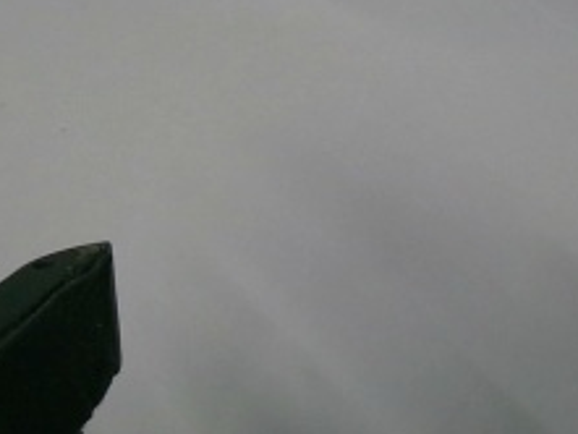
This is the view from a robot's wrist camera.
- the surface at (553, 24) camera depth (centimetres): 19.4
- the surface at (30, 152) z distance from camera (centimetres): 19.2
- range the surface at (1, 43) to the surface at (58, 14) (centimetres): 2.5
